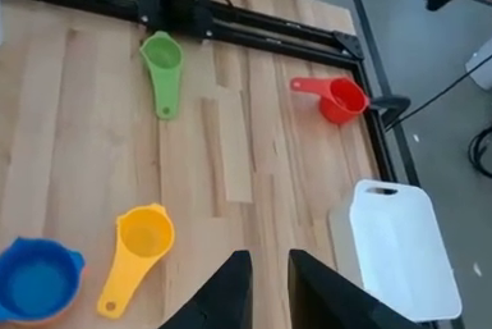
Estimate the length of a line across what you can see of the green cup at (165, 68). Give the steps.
True span ≈ 13.0 cm
Opposite edges: (156, 32), (177, 114)
Span in pixels = √((177 - 156)² + (114 - 32)²) = 85 px
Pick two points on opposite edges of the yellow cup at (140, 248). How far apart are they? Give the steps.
True span ≈ 11.7 cm
Opposite edges: (128, 302), (151, 205)
Span in pixels = √((151 - 128)² + (302 - 205)²) = 100 px
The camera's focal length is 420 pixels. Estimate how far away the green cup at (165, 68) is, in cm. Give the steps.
Depth = focal length × true span / span in pixels = 420 × 13.0 / 85 = 64.2 cm
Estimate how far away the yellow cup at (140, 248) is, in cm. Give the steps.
Depth = focal length × true span / span in pixels = 420 × 11.7 / 100 = 49.1 cm
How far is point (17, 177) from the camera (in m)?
0.494
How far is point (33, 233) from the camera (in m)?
0.474
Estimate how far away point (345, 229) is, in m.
0.590
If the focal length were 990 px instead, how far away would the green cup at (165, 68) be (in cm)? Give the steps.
Depth = focal length × true span / span in pixels = 990 × 13.0 / 85 = 151.4 cm
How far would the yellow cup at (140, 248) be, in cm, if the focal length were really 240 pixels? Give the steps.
Depth = focal length × true span / span in pixels = 240 × 11.7 / 100 = 28.1 cm
